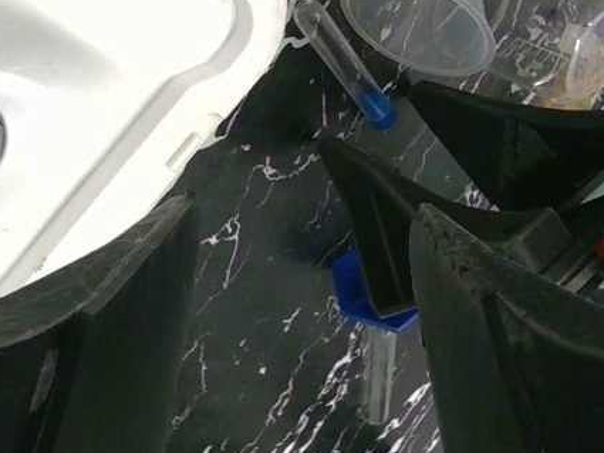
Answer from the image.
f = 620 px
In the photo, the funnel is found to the right of the gripper.
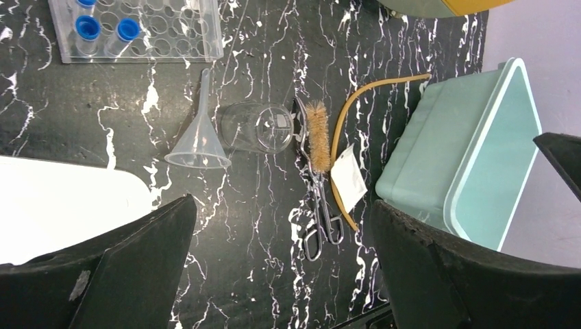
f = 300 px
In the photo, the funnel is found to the left of the gripper.
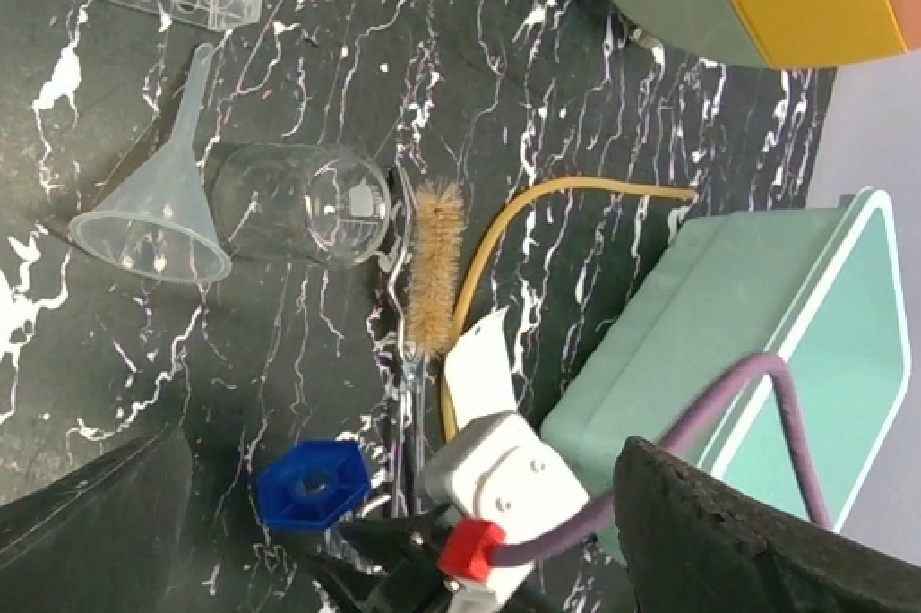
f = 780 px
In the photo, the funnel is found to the left of the gripper.
